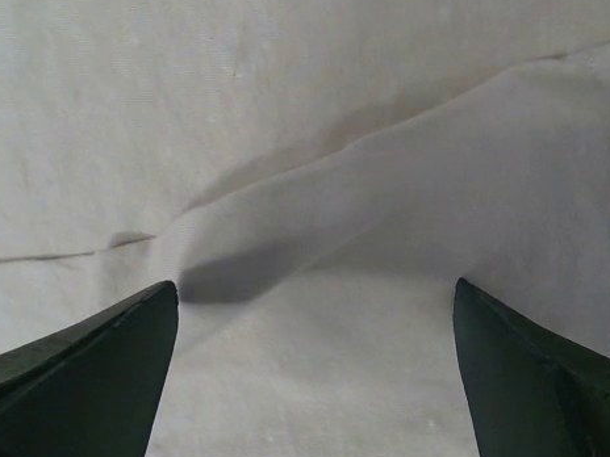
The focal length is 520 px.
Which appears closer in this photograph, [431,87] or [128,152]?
[431,87]

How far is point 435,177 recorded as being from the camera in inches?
5.35

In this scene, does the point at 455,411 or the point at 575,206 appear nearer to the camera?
the point at 575,206

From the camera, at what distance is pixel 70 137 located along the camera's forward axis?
0.17 metres

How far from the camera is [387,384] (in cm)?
17.2

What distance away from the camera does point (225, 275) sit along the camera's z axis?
167 mm

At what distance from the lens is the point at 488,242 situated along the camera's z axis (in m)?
0.14

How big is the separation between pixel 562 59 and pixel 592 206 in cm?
3.7

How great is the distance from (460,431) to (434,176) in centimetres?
9.0

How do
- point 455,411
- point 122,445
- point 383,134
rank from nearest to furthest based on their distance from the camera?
point 122,445 → point 383,134 → point 455,411

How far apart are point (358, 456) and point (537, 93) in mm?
142

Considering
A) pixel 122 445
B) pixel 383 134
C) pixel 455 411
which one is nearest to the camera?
pixel 122 445

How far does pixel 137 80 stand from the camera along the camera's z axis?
15.5 cm

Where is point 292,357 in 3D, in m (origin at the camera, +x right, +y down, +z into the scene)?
(-0.004, 0.045, 0.181)

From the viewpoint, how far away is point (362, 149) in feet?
0.46

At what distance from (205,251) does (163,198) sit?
23 millimetres

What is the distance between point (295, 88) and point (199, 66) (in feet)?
0.10

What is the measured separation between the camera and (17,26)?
162 millimetres

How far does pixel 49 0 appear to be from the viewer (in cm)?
15.4

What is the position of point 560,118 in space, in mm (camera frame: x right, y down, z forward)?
(61, -26, 120)

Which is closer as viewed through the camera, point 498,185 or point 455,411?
point 498,185

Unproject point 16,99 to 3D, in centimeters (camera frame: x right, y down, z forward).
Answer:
(-9.5, -4.3, 17.4)

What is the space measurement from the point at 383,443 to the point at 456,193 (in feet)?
0.33
